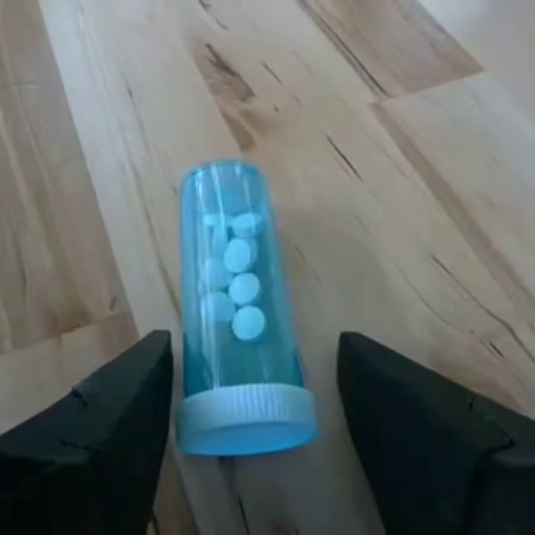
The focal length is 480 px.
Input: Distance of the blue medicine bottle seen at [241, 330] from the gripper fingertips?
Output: 0.019 metres.
